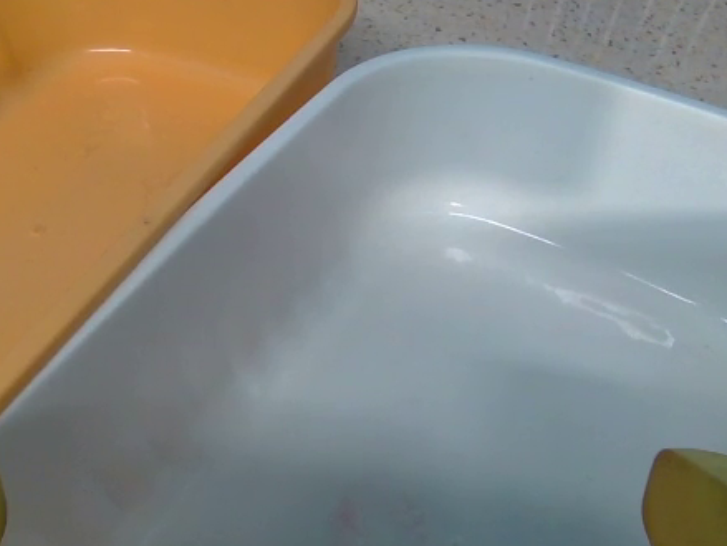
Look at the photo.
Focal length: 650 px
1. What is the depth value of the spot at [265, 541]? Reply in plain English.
I'd say 160 mm.
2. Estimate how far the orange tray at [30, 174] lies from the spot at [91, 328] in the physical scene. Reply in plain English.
141 mm or so.
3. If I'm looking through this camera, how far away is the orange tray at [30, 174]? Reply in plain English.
It's 233 mm away.
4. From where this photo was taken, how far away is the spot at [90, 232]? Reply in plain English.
Roughly 217 mm from the viewpoint.
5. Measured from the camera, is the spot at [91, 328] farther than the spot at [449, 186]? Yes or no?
No
